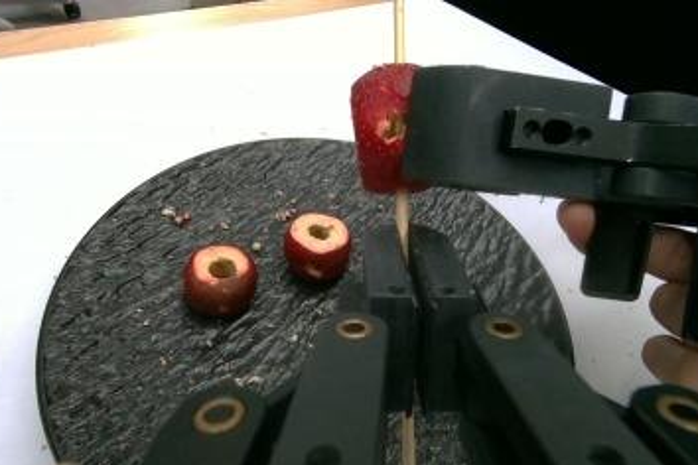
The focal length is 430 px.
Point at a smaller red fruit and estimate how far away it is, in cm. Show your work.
Pixel: (318, 235)
Opposite edges: (317, 213), (317, 280)
Apparent size = 280 - 213 = 67 px
True size ≈ 3.2 cm
Depth = focal length * true size / apparent size = 430 * 3.2 / 67 = 20.5 cm
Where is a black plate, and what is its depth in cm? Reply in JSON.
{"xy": [131, 351], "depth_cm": 15.5}
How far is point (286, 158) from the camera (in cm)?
24.0
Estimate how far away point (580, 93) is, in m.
0.09
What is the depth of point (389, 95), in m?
0.09
